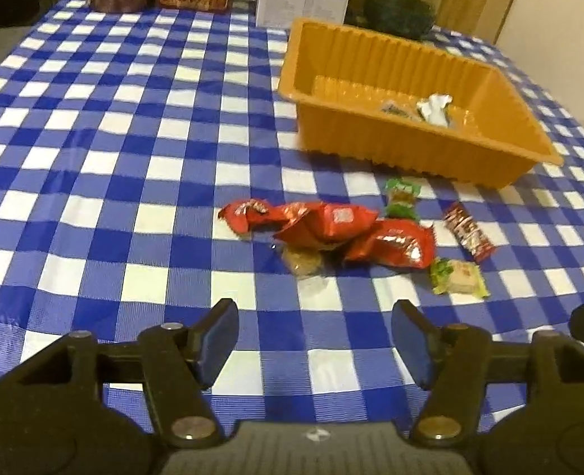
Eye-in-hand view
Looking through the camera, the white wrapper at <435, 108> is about 16.8in away.
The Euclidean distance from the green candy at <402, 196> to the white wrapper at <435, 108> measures 6.4in.
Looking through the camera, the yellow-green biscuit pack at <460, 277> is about 11.1in away.
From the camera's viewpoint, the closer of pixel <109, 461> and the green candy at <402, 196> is pixel <109, 461>.
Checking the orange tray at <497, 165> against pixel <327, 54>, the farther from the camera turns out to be pixel <327, 54>.
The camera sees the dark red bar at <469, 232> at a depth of 12.4in.
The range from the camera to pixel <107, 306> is 9.0in.
